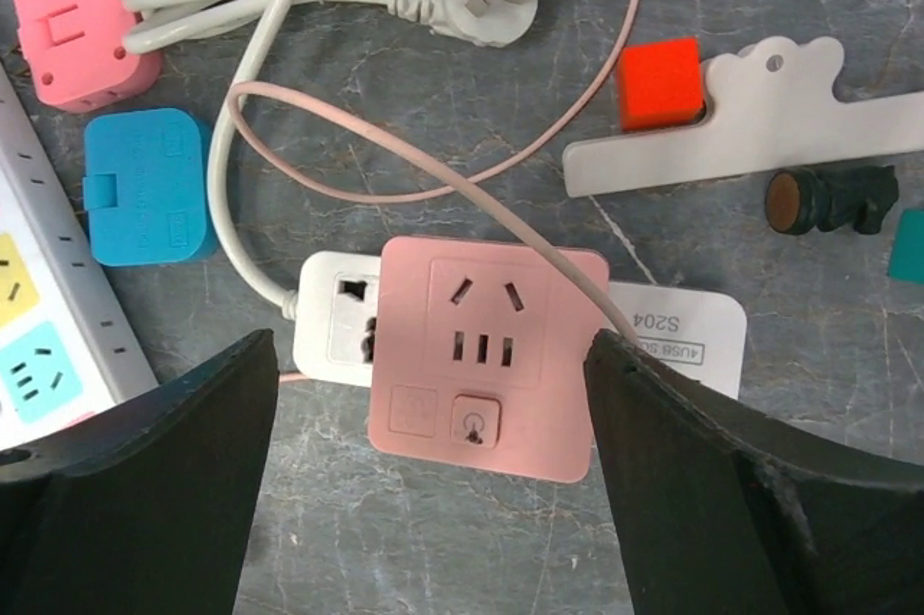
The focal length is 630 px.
To get to the white power strip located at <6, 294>, must the orange cube located at <659, 81> move right or left in the picture?
Answer: left
To reach the orange cube located at <659, 81>, which vertical direction in the picture must the white power strip travel?
Answer: up
